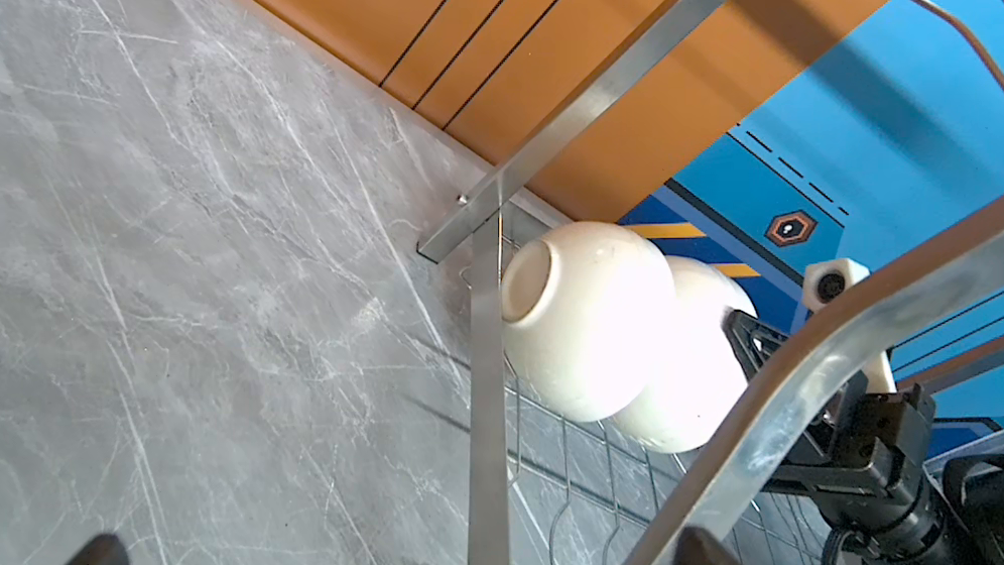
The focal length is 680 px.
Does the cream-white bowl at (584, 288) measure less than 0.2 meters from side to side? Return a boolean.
True
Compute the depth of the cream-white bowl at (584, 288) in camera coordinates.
Roughly 0.376 meters from the viewpoint.
